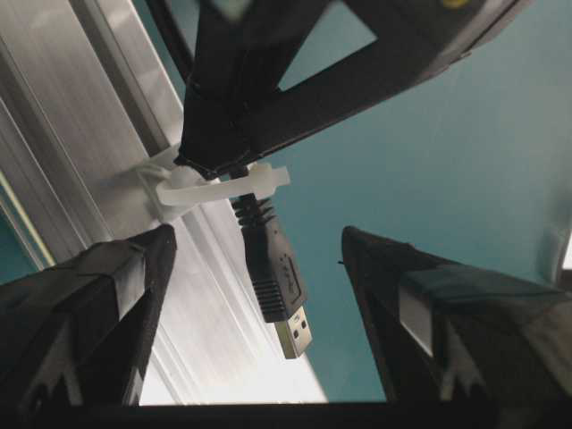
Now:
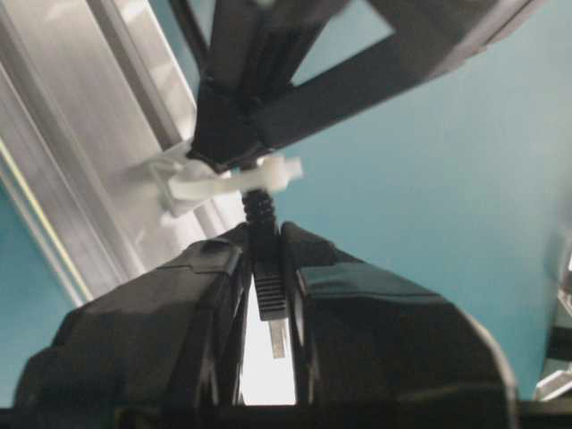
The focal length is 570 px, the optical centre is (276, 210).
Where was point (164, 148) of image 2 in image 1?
[152, 154]
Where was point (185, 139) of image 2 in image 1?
[172, 145]
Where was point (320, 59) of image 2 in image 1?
[306, 66]
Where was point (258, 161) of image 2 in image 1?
[248, 167]
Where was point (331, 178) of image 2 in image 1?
[321, 183]
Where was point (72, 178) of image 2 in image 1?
[59, 185]
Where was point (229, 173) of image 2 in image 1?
[218, 179]
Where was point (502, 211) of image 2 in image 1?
[493, 214]
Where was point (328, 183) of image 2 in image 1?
[318, 188]
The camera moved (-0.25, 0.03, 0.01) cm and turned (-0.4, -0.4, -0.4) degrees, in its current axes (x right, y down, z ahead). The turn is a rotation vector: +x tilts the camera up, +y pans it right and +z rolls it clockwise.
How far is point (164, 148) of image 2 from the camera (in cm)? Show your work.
In image 1: (152, 154)
Lens distortion: small
Without the rotation = (152, 154) rotated by (0.4, 0.4, 0.4) degrees = (156, 149)
Shift in x = 156 - 164 = -8 px, too small to triangulate
Estimated depth ≈ 17.1 cm
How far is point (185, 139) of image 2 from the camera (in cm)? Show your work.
In image 1: (172, 145)
Lens distortion: small
Without the rotation = (172, 145) rotated by (0.4, 0.4, 0.4) degrees = (176, 140)
Shift in x = 176 - 185 = -9 px, too small to triangulate
Estimated depth ≈ 17.4 cm
